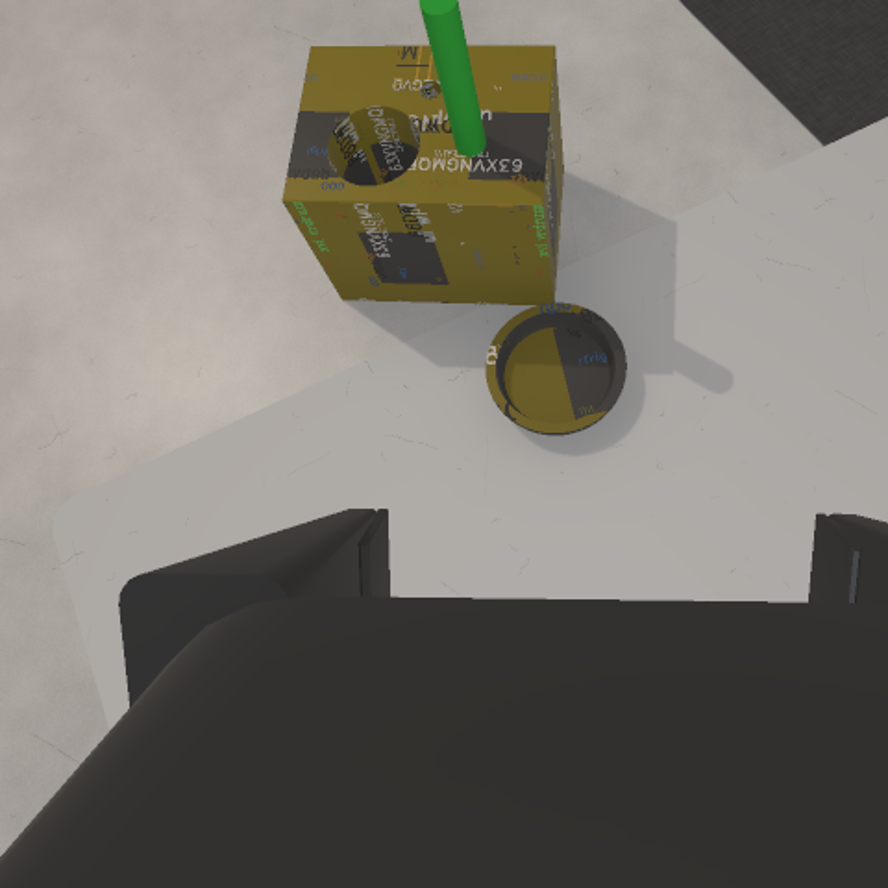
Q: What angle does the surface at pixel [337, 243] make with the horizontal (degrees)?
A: 90
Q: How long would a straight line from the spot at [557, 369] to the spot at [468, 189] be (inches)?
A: 3
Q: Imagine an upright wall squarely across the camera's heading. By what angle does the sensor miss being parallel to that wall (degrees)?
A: 69
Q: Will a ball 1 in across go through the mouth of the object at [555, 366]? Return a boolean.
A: True
